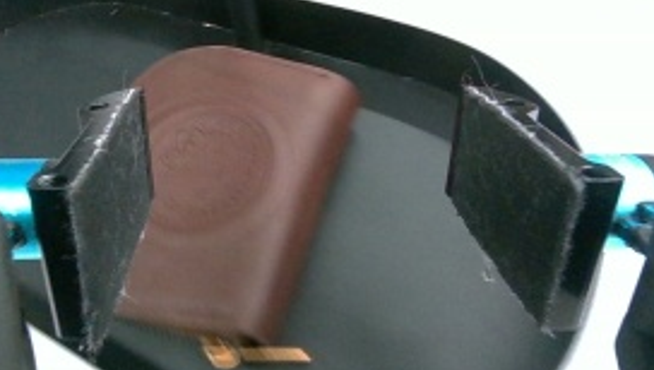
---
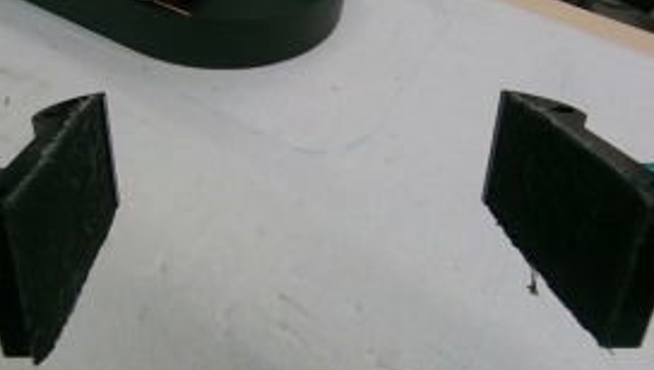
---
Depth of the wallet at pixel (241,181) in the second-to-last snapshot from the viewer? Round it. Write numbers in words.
Sixteen centimetres
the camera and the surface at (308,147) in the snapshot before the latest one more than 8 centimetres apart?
Yes
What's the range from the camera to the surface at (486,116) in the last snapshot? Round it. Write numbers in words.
Twenty-seven centimetres
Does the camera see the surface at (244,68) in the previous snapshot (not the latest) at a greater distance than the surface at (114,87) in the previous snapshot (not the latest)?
No
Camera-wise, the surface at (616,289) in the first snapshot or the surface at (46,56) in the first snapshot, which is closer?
The surface at (616,289) in the first snapshot
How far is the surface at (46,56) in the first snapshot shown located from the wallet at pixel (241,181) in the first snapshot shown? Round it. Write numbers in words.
Fifteen centimetres
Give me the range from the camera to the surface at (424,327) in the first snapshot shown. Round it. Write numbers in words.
Seventeen centimetres
